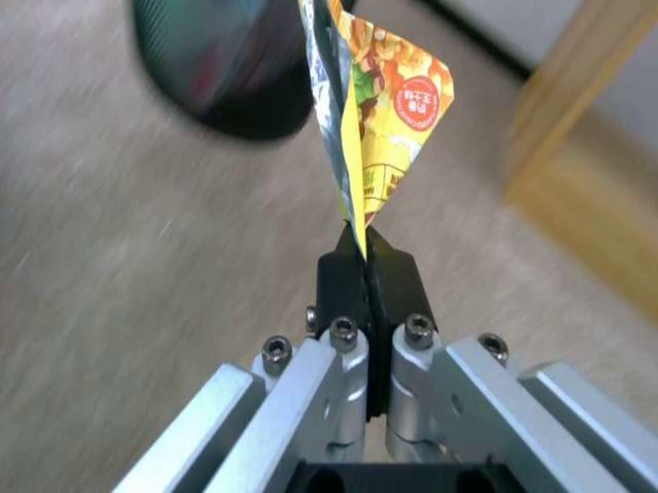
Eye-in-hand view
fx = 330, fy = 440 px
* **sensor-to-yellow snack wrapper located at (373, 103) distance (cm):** 13
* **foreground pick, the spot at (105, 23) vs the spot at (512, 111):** spot at (105, 23)
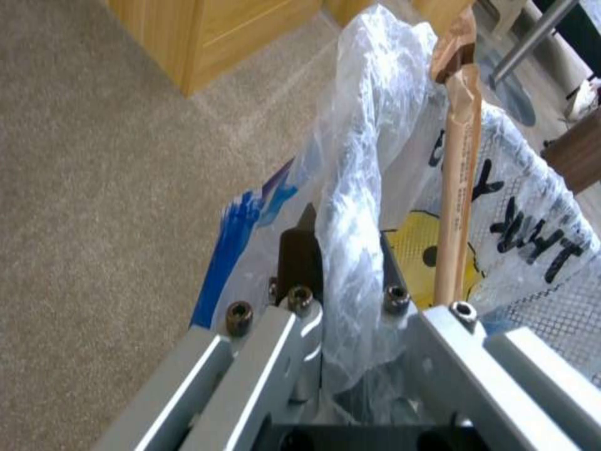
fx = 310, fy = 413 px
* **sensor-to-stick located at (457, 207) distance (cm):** 17
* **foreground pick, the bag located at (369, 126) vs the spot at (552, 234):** bag located at (369, 126)
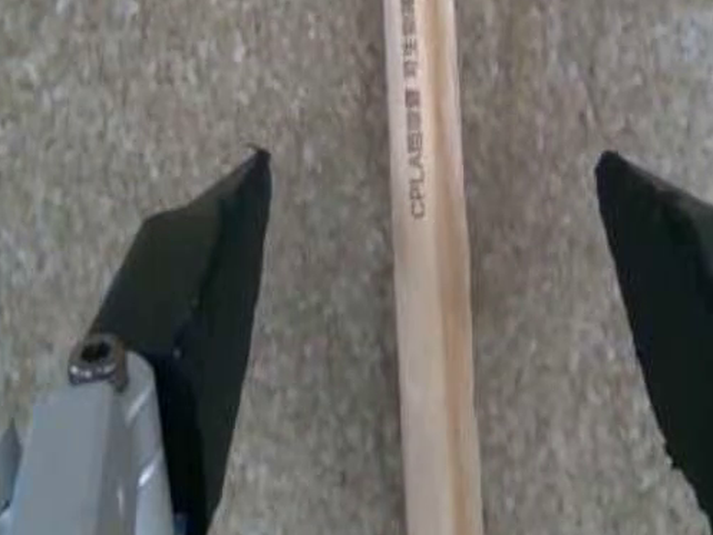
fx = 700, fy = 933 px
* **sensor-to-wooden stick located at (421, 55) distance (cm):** 13
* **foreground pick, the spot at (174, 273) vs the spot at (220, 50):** spot at (174, 273)
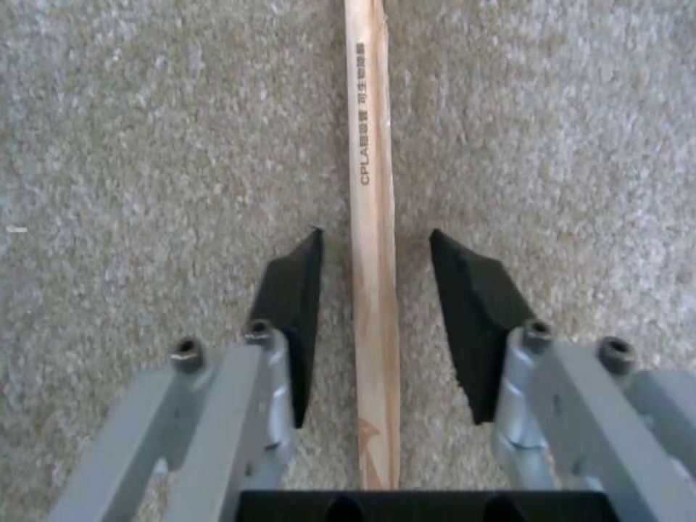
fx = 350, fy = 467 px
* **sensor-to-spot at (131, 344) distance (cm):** 13
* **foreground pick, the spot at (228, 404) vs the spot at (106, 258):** spot at (228, 404)
